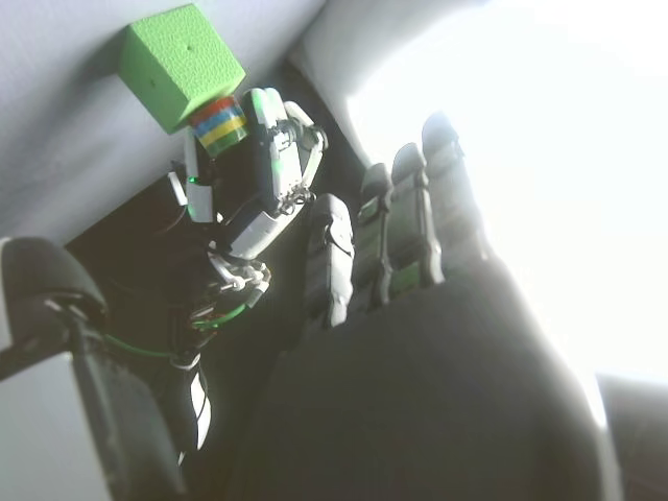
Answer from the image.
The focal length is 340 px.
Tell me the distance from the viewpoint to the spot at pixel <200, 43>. 0.254 metres.
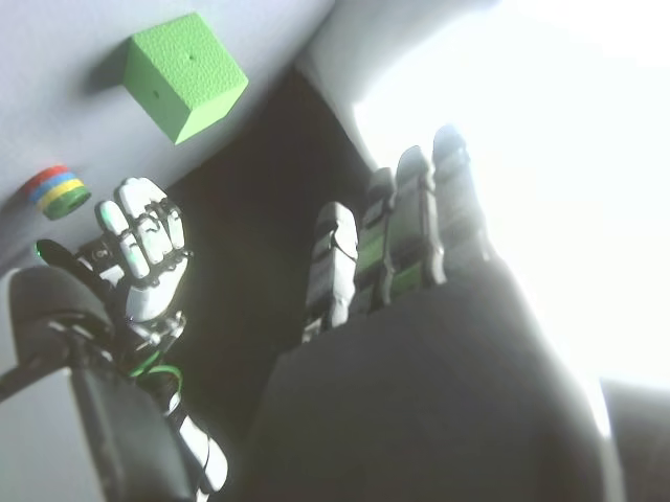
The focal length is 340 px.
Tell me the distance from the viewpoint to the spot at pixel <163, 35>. 0.239 metres.
